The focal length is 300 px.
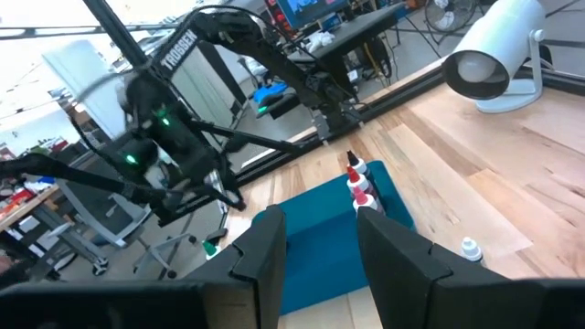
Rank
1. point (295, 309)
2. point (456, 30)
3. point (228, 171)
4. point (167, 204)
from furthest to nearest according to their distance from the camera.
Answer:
point (456, 30), point (228, 171), point (167, 204), point (295, 309)

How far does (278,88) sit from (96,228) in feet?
5.817

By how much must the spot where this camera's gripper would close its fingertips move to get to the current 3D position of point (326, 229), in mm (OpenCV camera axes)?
(47, 93, 412)

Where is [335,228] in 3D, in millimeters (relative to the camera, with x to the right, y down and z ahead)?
(71, 107, 516)

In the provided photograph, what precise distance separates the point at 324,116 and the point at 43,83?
4.752 m

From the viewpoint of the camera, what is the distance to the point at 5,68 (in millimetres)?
3715

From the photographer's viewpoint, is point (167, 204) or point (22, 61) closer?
point (167, 204)

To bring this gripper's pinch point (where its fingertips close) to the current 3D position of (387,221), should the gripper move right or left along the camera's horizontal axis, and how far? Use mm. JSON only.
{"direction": "right", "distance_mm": 18}

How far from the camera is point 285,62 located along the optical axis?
0.685m

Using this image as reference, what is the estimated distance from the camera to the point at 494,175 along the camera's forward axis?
0.428m

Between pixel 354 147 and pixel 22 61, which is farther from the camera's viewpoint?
pixel 22 61

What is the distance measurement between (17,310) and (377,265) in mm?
78

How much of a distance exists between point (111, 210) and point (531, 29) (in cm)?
259.2

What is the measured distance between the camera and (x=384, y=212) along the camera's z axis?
16.99 inches

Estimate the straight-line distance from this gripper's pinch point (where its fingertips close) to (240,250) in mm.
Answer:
45

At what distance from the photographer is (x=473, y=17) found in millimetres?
3534

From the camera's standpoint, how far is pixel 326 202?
1.733 ft

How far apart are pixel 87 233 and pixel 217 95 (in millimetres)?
2921

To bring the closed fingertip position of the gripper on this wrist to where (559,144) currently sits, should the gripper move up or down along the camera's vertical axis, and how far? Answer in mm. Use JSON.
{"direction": "up", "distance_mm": 49}

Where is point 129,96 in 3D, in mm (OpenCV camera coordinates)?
(-260, -111, 464)

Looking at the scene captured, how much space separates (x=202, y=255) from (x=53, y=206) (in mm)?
1733

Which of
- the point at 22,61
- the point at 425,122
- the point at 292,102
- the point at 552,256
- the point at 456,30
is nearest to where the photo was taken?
the point at 552,256

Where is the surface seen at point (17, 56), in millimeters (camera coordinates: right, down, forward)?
(-3514, -1403, 3736)

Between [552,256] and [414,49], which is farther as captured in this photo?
[414,49]

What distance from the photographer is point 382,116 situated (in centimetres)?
77.9

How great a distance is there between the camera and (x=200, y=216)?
312.3 cm

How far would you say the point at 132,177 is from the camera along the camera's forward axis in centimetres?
47.1
